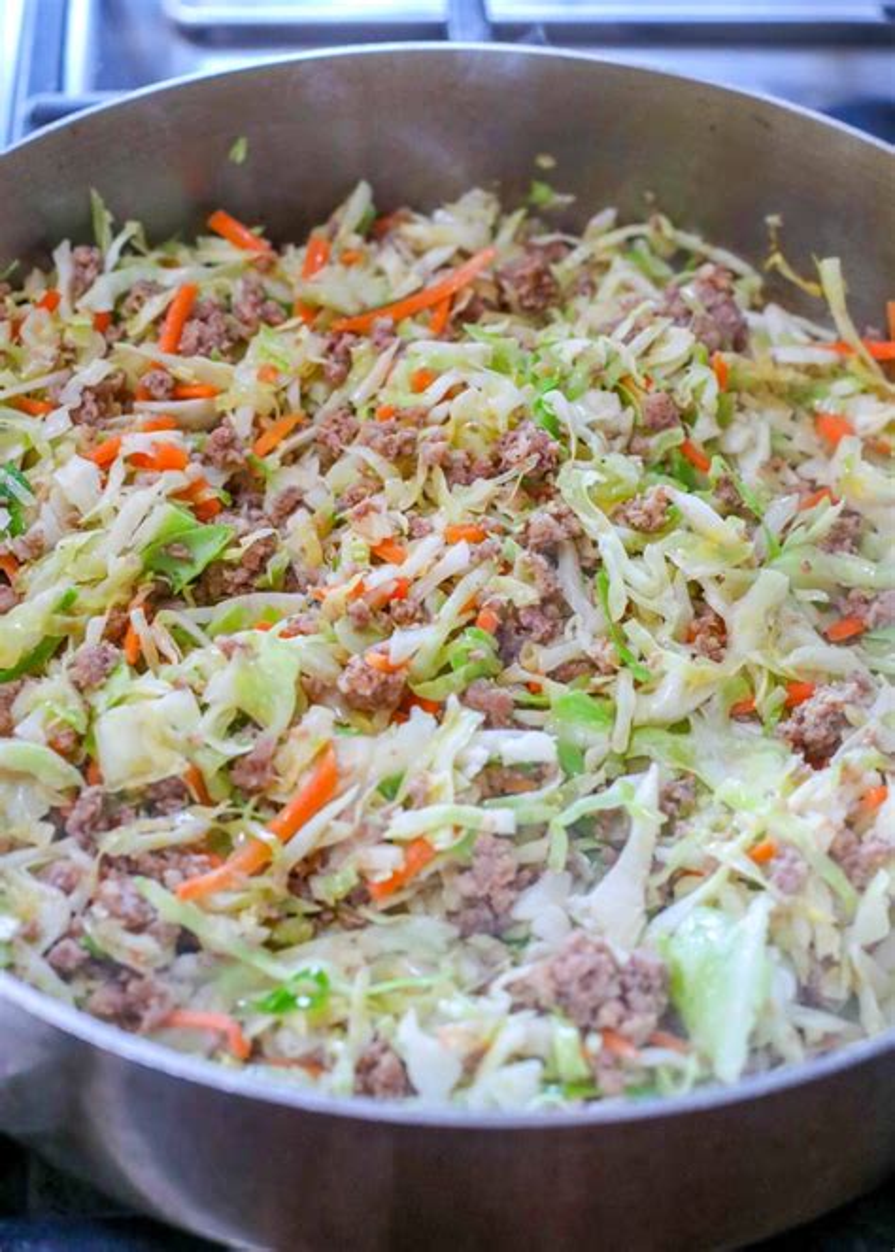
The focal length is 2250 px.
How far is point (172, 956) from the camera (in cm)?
52.1
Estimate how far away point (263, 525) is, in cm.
59.8
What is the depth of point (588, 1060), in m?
0.499
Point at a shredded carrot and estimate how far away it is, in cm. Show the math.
Position in the image: (422, 295)
Opposite edges: (333, 329), (495, 253)
Span in the image = √((495 - 333)² + (329 - 253)²) = 179 px
Physical span ≈ 5.2 cm
Distance = focal length · physical span / span in the image = 2250 · 5.2 / 179 = 65.4 cm
